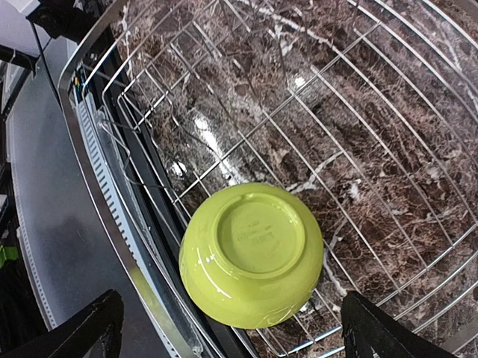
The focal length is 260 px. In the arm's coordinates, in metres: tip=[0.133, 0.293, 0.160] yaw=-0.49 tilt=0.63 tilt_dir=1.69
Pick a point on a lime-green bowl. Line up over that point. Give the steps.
Lime-green bowl: at (251, 255)
Going straight down, the gripper lands at: (265, 275)
Gap right in the picture ~ -0.011 m
Gap up in the picture ~ 0.010 m
Picture right, in the arm's axes = (cos(yaw), sin(yaw)) = (cos(-0.49), sin(-0.49)) = (0.882, -0.471)
Picture up, in the arm's axes = (-sin(yaw), cos(yaw)) = (0.471, 0.882)
Move = gap right * picture right + gap up * picture up = -0.011 * (0.882, -0.471) + 0.010 * (0.471, 0.882) = (-0.005, 0.014) m
Target = tip + move = (0.133, 0.293) + (-0.005, 0.014) = (0.128, 0.307) m
Distance to move = sqrt((-0.005)**2 + 0.014**2) = 0.015 m
Lined up before moving (within 0.02 m)? 0.015 < 0.02, so yes
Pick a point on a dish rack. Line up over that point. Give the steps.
Dish rack: at (112, 98)
Going straight down, the gripper lands at: (265, 275)
Gap right in the picture ~ -0.265 m
Gap up in the picture ~ 0.192 m
Picture right, in the arm's axes = (cos(yaw), sin(yaw)) = (cos(-0.49), sin(-0.49)) = (0.882, -0.471)
Picture up, in the arm's axes = (-sin(yaw), cos(yaw)) = (0.471, 0.882)
Move = gap right * picture right + gap up * picture up = -0.265 * (0.882, -0.471) + 0.192 * (0.471, 0.882) = (-0.143, 0.294) m
Target = tip + move = (0.133, 0.293) + (-0.143, 0.294) = (-0.010, 0.587) m
Distance to move = sqrt((-0.143)**2 + 0.294**2) = 0.327 m
Lined up before moving (within 0.02 m)? 0.327 >= 0.02, so no
